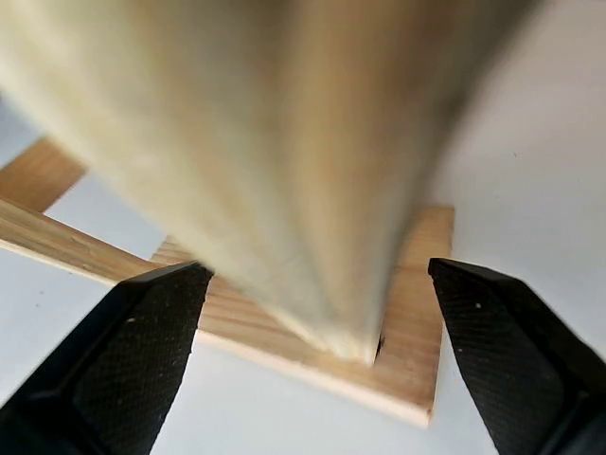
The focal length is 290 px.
- Depth estimate for the spot at pixel x=175, y=333, please. Report lengths in centimeters.
= 7.9
- Depth estimate for the spot at pixel x=356, y=374, please. Report lengths in centimeters.
= 12.5
- Depth estimate for the spot at pixel x=450, y=319, please. Report lengths in centimeters.
= 8.8
- Depth estimate for the spot at pixel x=60, y=350, please. Report lengths in centimeters.
= 5.5
- Depth estimate for the spot at pixel x=473, y=371, please. Report lengths in centimeters.
= 7.5
- Depth estimate for the spot at pixel x=136, y=314, please. Report lengths in centimeters.
= 6.3
- Estimate the distance between the camera and the spot at pixel x=138, y=265. Report lengths in centimeters.
= 13.8
